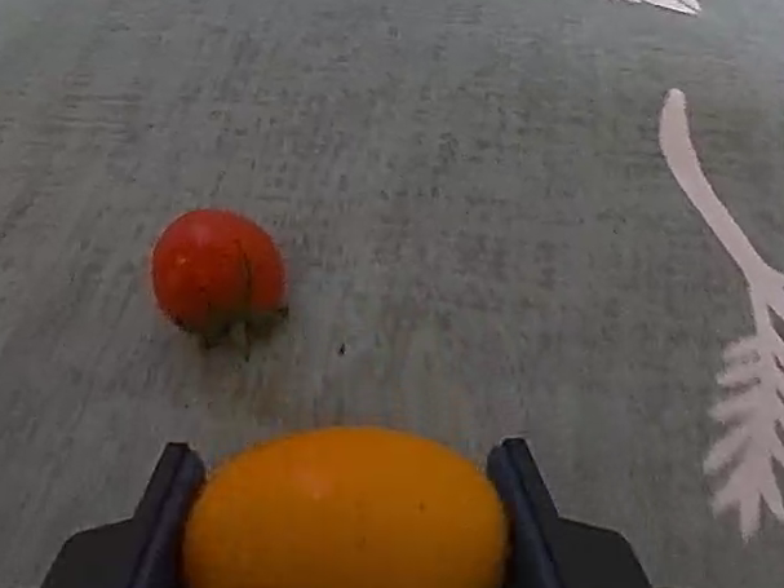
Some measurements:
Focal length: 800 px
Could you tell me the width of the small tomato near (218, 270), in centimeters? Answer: Around 3cm, I'd say.
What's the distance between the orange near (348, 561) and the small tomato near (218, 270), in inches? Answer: That's roughly 3in.
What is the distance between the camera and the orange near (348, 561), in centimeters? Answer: Estimated at 9cm.
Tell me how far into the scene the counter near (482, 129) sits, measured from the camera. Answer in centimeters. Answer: 19cm, roughly.
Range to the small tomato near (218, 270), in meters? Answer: Looks like 0.15m.
